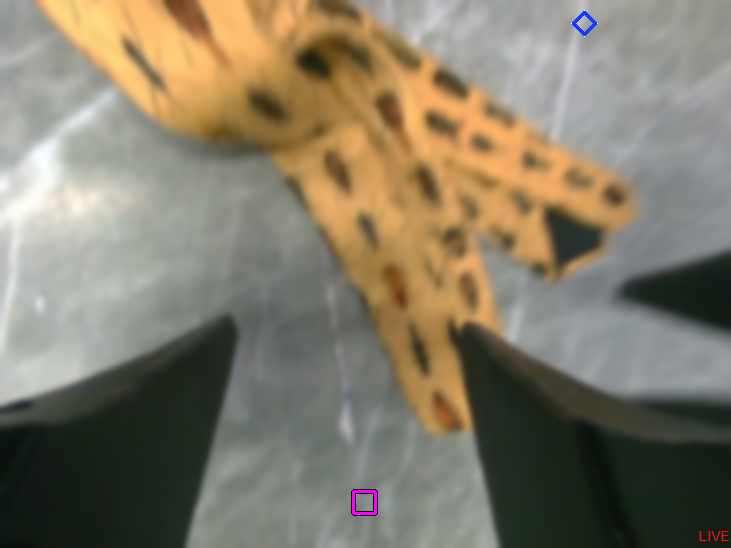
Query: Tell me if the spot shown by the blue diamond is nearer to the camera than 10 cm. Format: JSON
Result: {"answer": false}
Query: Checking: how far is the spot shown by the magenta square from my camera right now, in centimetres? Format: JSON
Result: {"answer_cm": 24.7}
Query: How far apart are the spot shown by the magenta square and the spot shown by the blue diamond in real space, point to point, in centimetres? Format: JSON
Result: {"answer_cm": 32.7}
